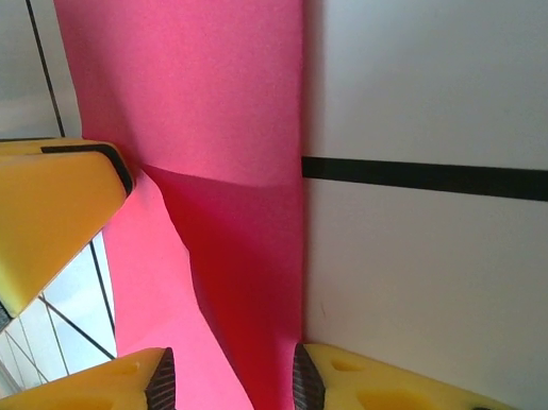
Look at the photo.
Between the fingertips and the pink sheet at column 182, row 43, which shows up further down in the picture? the fingertips
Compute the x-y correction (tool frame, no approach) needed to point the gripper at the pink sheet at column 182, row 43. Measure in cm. 1.2 to the left and 6.5 up
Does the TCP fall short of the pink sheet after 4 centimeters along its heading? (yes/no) no
